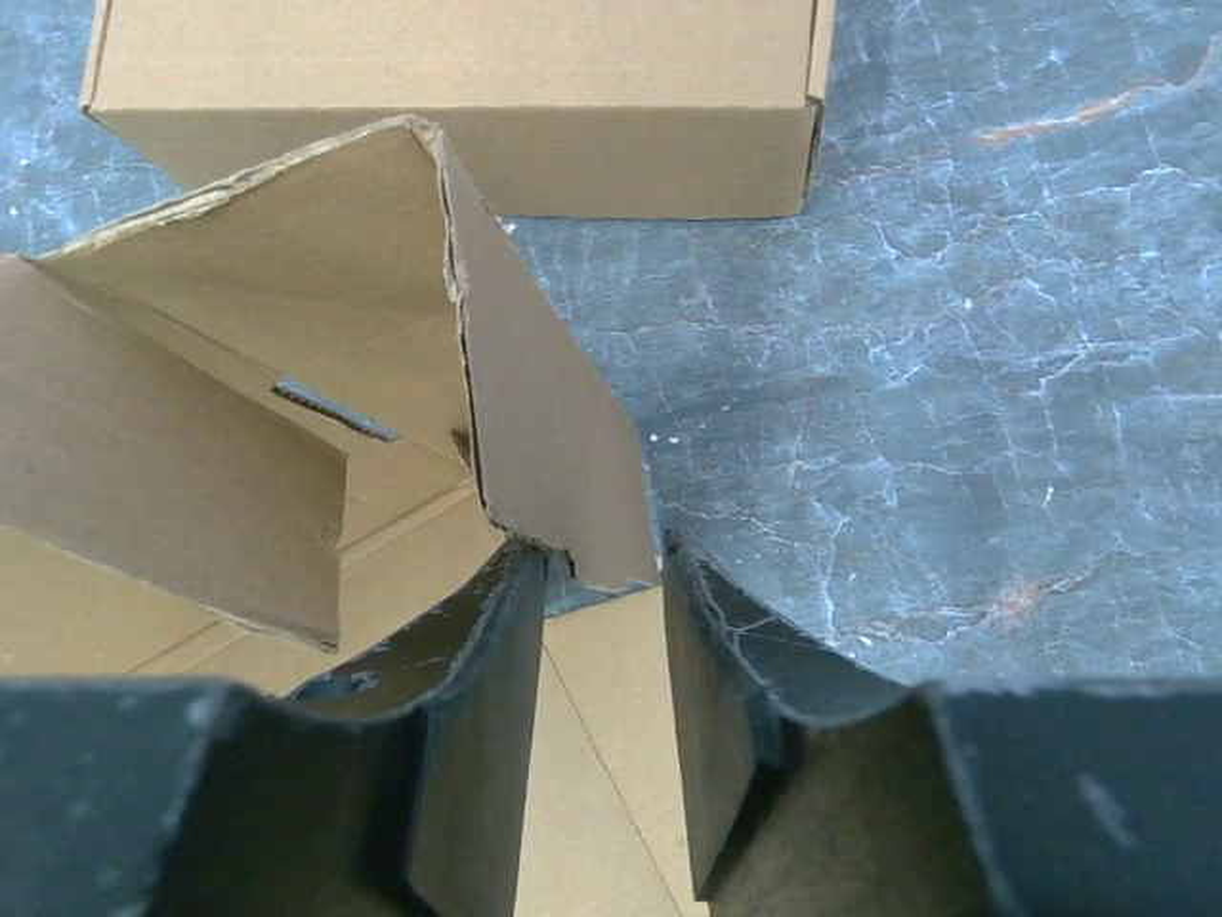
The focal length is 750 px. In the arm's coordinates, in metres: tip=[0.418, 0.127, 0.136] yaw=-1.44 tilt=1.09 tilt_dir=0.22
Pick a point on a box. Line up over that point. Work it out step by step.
Box: pixel (579, 106)
Where the gripper would land: (629, 558)
Offset right in the picture ≈ -0.016 m
Offset up in the picture ≈ 0.140 m
Picture right, in the arm's axes = (cos(yaw), sin(yaw)) = (cos(-1.44), sin(-1.44)) = (0.130, -0.991)
Picture up, in the arm's axes = (-sin(yaw), cos(yaw)) = (0.991, 0.130)
Move = offset right * picture right + offset up * picture up = -0.016 * (0.130, -0.991) + 0.140 * (0.991, 0.130) = (0.137, 0.034) m
New position = tip + move = (0.418, 0.127) + (0.137, 0.034) = (0.555, 0.161) m
Distance to move = sqrt(0.137^2 + 0.034^2) = 0.141 m
Lined up before moving (within 0.02 m)? 0.141 >= 0.02, so no
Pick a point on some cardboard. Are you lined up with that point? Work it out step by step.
Cardboard: pixel (346, 277)
Where the gripper would land: (629, 558)
Offset right in the picture ≈ -0.045 m
Offset up in the picture ≈ 0.049 m
Picture right, in the arm's axes = (cos(yaw), sin(yaw)) = (cos(-1.44), sin(-1.44)) = (0.130, -0.991)
Picture up, in the arm's axes = (-sin(yaw), cos(yaw)) = (0.991, 0.130)
Move = offset right * picture right + offset up * picture up = -0.045 * (0.130, -0.991) + 0.049 * (0.991, 0.130) = (0.043, 0.051) m
New position = tip + move = (0.418, 0.127) + (0.043, 0.051) = (0.461, 0.178) m
Distance to move = sqrt(0.043^2 + 0.051^2) = 0.067 m
Lined up (within 0.02 m)? 0.067 >= 0.02, so no
